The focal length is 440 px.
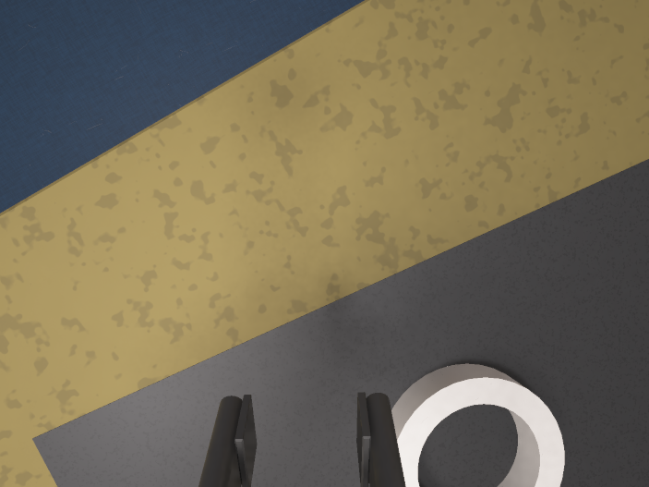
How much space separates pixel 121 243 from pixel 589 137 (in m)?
0.295

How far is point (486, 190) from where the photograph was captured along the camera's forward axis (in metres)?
0.277

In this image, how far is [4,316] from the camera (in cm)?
24.8

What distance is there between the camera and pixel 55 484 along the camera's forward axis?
0.258 metres

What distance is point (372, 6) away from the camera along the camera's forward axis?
26.1cm

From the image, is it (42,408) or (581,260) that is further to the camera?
(581,260)

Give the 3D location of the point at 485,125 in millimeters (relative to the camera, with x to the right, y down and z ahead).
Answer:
(99, -73, 274)

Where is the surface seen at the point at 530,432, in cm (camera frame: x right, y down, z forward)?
(12.5, 11.4, 26.9)

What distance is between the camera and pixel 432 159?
272 mm

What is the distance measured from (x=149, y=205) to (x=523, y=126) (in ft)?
0.762

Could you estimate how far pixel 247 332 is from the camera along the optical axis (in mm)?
265

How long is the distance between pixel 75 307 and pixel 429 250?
21.1 centimetres

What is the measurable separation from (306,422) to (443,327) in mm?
103

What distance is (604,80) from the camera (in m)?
0.281

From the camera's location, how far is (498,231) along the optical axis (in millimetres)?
279

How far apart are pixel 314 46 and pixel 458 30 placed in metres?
0.089

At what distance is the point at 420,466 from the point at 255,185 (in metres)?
0.205

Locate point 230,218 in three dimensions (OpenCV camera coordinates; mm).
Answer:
(-55, -15, 259)

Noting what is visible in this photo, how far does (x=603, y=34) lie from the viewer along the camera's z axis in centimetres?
27.9
